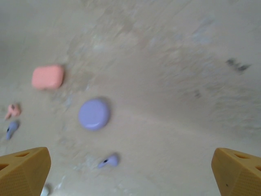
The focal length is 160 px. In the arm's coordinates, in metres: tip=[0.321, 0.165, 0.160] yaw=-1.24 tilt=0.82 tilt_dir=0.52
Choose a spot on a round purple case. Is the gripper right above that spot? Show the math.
Round purple case: pixel (94, 114)
Going straight down, the gripper lands at: (151, 153)
Error right in the picture: about -0.083 m
Error up in the picture: about 0.057 m
Picture right, in the arm's axes = (cos(yaw), sin(yaw)) = (cos(-1.24), sin(-1.24)) = (0.325, -0.946)
Picture up, in the arm's axes = (-sin(yaw), cos(yaw)) = (0.946, 0.325)
Move = error right * picture right + error up * picture up = -0.083 * (0.325, -0.946) + 0.057 * (0.946, 0.325) = (0.027, 0.097) m
Target = tip + move = (0.321, 0.165) + (0.027, 0.097) = (0.348, 0.262) m
Distance to move = sqrt(0.027^2 + 0.097^2) = 0.101 m
Lined up (within 0.02 m)? 0.101 >= 0.02, so no
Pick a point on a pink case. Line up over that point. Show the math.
Pink case: pixel (48, 77)
Going straight down, the gripper lands at: (151, 153)
Error right in the picture: about -0.176 m
Error up in the picture: about 0.127 m
Picture right, in the arm's axes = (cos(yaw), sin(yaw)) = (cos(-1.24), sin(-1.24)) = (0.325, -0.946)
Picture up, in the arm's axes = (-sin(yaw), cos(yaw)) = (0.946, 0.325)
Move = error right * picture right + error up * picture up = -0.176 * (0.325, -0.946) + 0.127 * (0.946, 0.325) = (0.063, 0.208) m
Target = tip + move = (0.321, 0.165) + (0.063, 0.208) = (0.384, 0.373) m
Distance to move = sqrt(0.063^2 + 0.208^2) = 0.217 m
Lined up already (within 0.02 m)? 0.217 >= 0.02, so no
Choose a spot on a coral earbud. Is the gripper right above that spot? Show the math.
Coral earbud: pixel (13, 110)
Going straight down, the gripper lands at: (151, 153)
Error right in the picture: about -0.248 m
Error up in the picture: about 0.072 m
Picture right, in the arm's axes = (cos(yaw), sin(yaw)) = (cos(-1.24), sin(-1.24)) = (0.325, -0.946)
Picture up, in the arm's axes = (-sin(yaw), cos(yaw)) = (0.946, 0.325)
Move = error right * picture right + error up * picture up = -0.248 * (0.325, -0.946) + 0.072 * (0.946, 0.325) = (-0.012, 0.258) m
Target = tip + move = (0.321, 0.165) + (-0.012, 0.258) = (0.309, 0.423) m
Distance to move = sqrt((-0.012)^2 + 0.258^2) = 0.258 m
Lined up (within 0.02 m)? 0.258 >= 0.02, so no
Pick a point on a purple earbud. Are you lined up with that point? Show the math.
Purple earbud: pixel (12, 127)
Going straight down, the gripper lands at: (151, 153)
Error right in the picture: about -0.244 m
Error up in the picture: about 0.040 m
Picture right, in the arm's axes = (cos(yaw), sin(yaw)) = (cos(-1.24), sin(-1.24)) = (0.325, -0.946)
Picture up, in the arm's axes = (-sin(yaw), cos(yaw)) = (0.946, 0.325)
Move = error right * picture right + error up * picture up = -0.244 * (0.325, -0.946) + 0.040 * (0.946, 0.325) = (-0.041, 0.244) m
Target = tip + move = (0.321, 0.165) + (-0.041, 0.244) = (0.280, 0.409) m
Distance to move = sqrt((-0.041)^2 + 0.244^2) = 0.247 m
Lined up (within 0.02 m)? 0.247 >= 0.02, so no
